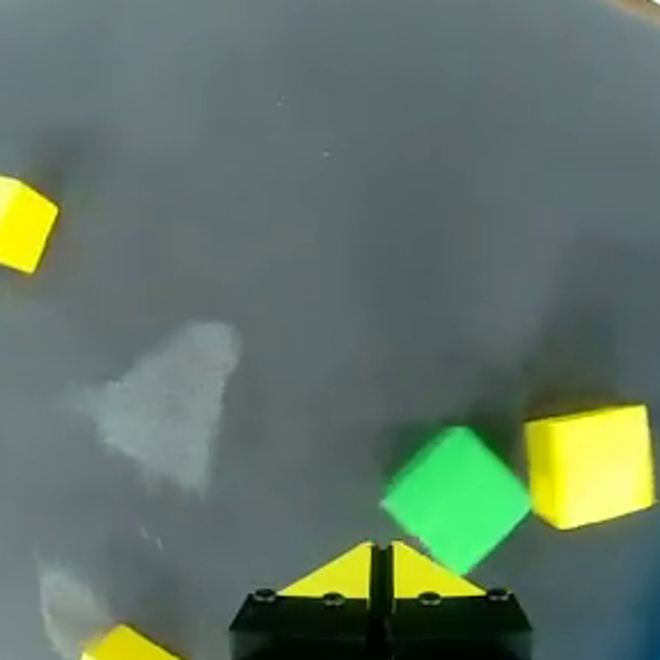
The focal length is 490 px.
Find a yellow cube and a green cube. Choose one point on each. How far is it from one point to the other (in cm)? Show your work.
Yellow cube: at (592, 464), depth ≈ 12.0 cm
Green cube: at (454, 498), depth ≈ 12.0 cm
Offset in the image plane ≈ 3.8 cm
Depth offset = 12.0 - 12.0 = 0.0 cm
Straight-line distance = √(offset in the image plane² + depth offset²) = √(3.8² + 0.0²) = 3.8 cm
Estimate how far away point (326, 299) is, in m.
0.154
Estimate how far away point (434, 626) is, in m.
0.076
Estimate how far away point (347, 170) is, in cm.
15.8
